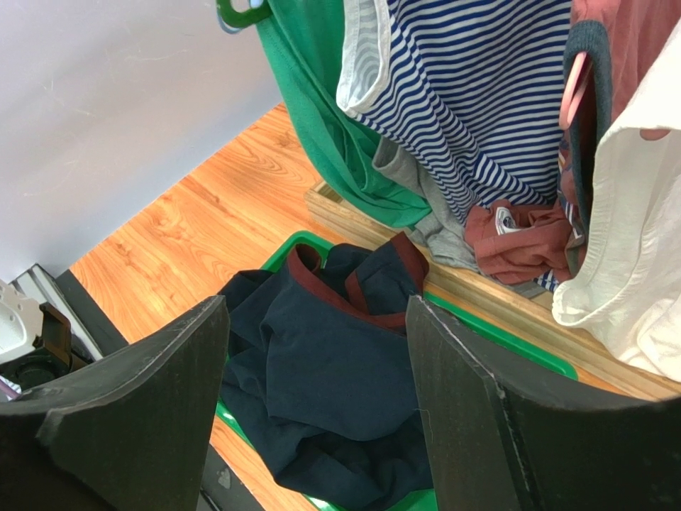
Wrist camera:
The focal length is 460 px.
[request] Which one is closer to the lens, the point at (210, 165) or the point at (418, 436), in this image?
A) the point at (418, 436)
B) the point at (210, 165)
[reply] A
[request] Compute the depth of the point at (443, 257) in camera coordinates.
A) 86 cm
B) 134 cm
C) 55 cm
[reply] C
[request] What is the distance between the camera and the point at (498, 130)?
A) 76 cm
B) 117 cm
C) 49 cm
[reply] C
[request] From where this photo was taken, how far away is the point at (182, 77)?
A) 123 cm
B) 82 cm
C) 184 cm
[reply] B
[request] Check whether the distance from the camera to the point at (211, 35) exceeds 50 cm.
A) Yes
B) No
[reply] A
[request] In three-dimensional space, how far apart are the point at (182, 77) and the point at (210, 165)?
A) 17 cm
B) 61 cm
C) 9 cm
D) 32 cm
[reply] A
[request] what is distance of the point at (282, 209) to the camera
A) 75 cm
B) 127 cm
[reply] A
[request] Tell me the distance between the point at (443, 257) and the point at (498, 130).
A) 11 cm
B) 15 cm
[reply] B
